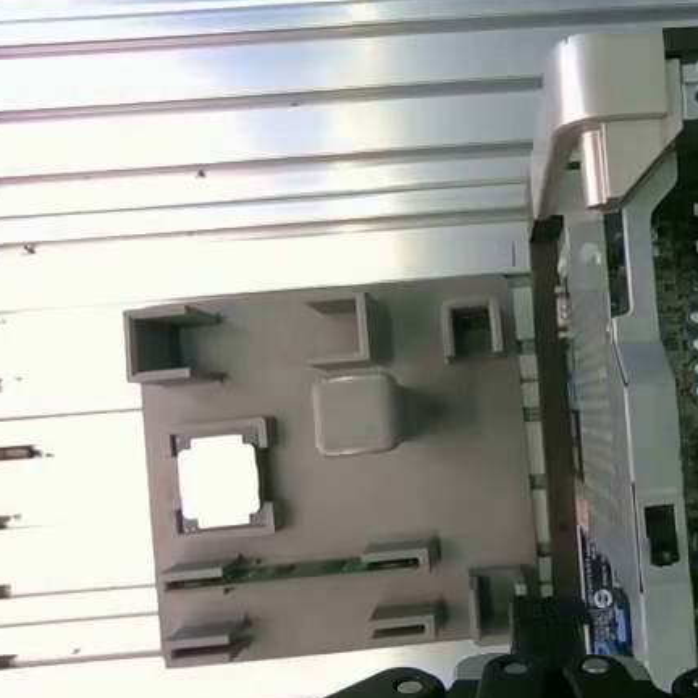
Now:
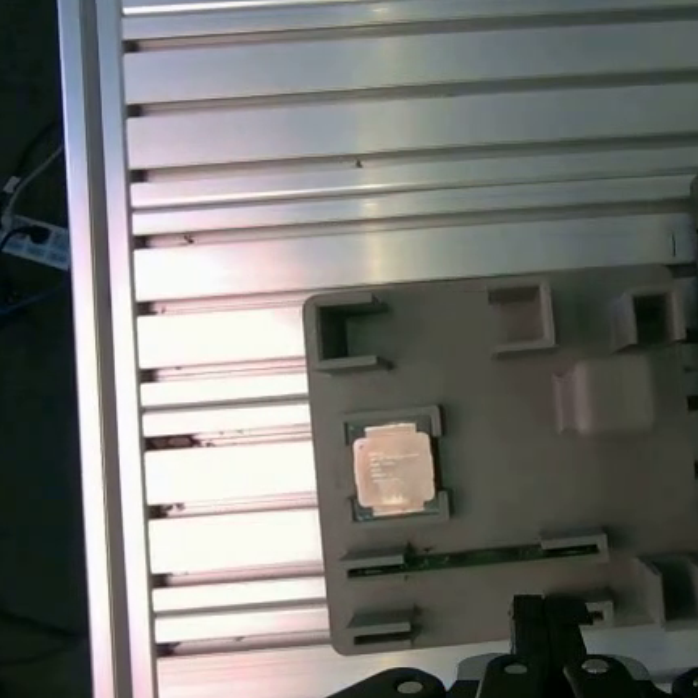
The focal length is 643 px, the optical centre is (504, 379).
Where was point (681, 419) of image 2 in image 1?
[513, 431]
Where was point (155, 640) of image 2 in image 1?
out of view
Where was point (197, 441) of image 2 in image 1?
[37, 452]
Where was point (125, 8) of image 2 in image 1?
out of view
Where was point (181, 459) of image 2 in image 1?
[20, 470]
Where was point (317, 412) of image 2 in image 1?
[148, 424]
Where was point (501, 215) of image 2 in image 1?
[339, 226]
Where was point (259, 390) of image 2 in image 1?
[95, 401]
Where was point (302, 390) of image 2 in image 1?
[138, 401]
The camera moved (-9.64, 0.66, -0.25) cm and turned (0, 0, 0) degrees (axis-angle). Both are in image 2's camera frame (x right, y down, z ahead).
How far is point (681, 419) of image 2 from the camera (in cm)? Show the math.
Match in image 1: (513, 431)
Lens distortion: small
Corrected for the turn = (513, 431) rotated by (0, 0, 0) degrees = (513, 431)
Parallax in x = 513 - 681 = -168 px
Pixels from centre = 513 - 504 = 9 px
Depth = (focal length × move right - pixels from centre × move ahead) / parallax = (643 × (-9.64) - 9 × (-0.25)) / (-168) = (-6198.52 - (-2.25)) / (-168) = -6196.27 / (-168) = 36.9 cm
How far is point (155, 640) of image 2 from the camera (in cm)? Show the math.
Match in image 1: out of view, so can't triangulate
Depth ≈ 36.7 cm
